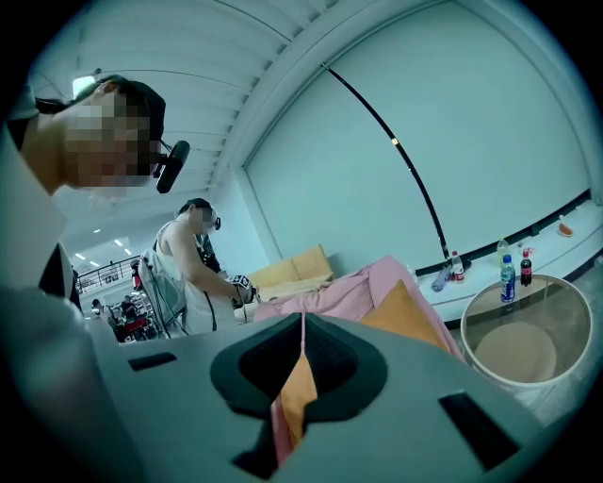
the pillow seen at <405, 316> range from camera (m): 0.261
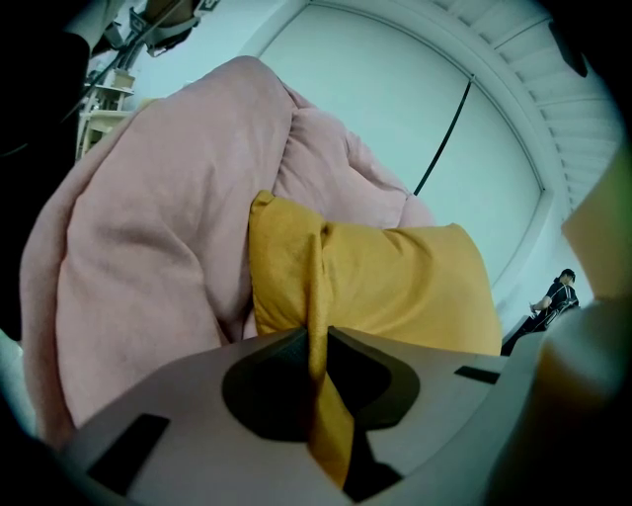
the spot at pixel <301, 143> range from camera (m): 0.201
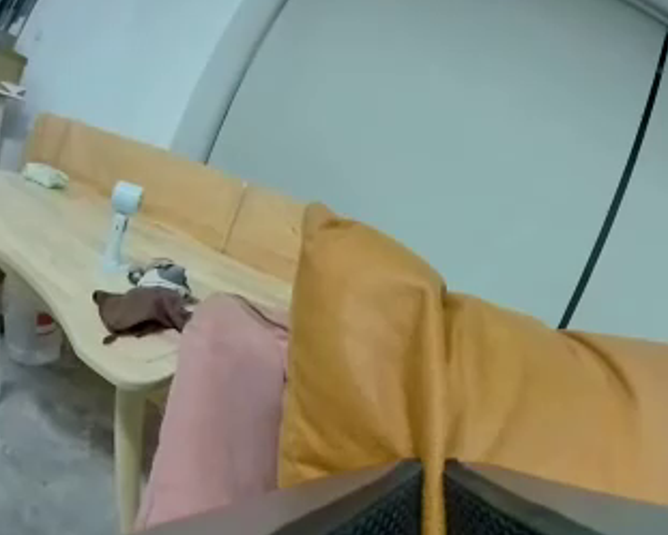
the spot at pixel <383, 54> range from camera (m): 1.292
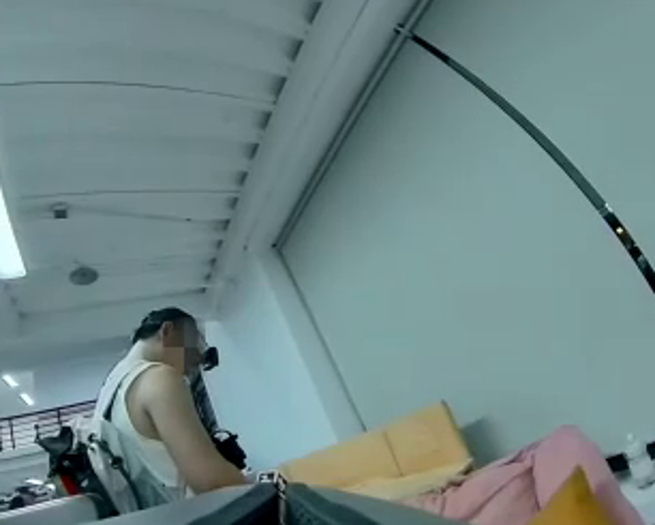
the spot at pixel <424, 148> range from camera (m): 1.612
